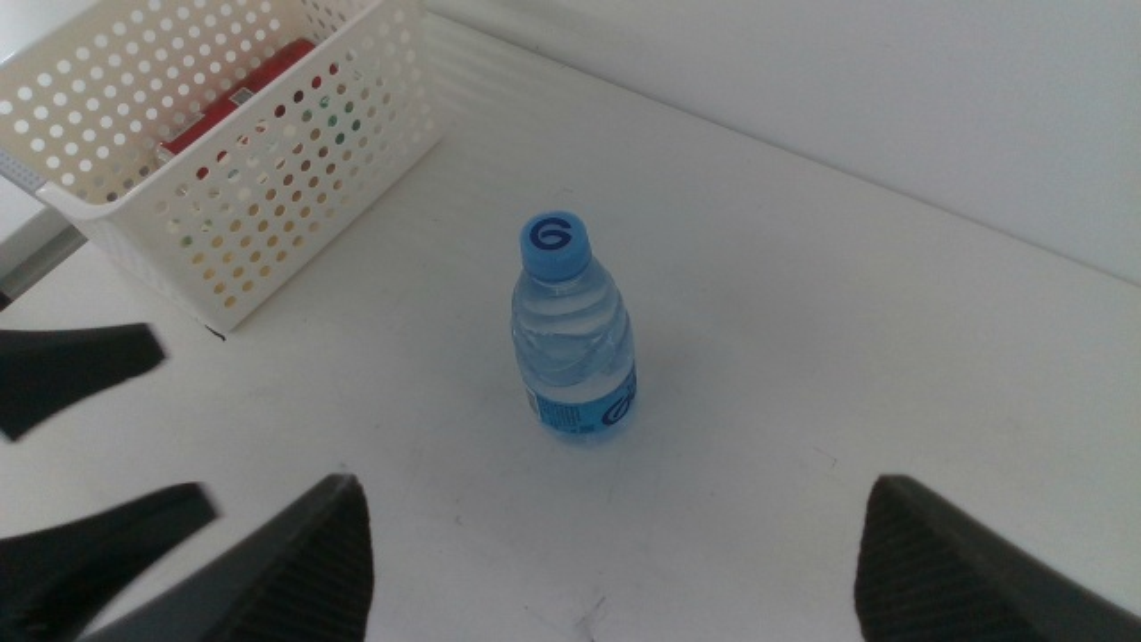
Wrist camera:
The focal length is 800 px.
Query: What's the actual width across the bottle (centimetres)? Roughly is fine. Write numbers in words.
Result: Six centimetres
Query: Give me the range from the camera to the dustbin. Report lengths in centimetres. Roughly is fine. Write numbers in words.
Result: Fifty-three centimetres
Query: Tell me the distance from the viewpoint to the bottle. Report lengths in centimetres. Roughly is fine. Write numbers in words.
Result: Thirty-nine centimetres
